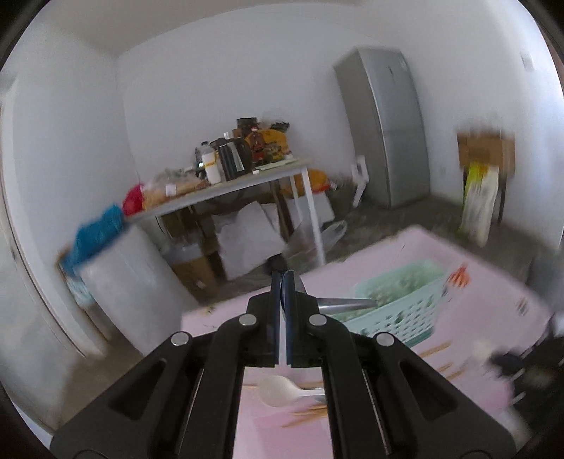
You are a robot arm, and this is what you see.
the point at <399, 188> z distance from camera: 193.2 cm
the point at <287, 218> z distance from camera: 185.2 cm
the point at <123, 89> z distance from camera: 170.6 cm
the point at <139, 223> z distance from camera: 98.4 cm
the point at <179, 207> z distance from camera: 102.9 cm
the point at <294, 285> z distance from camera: 10.6 cm
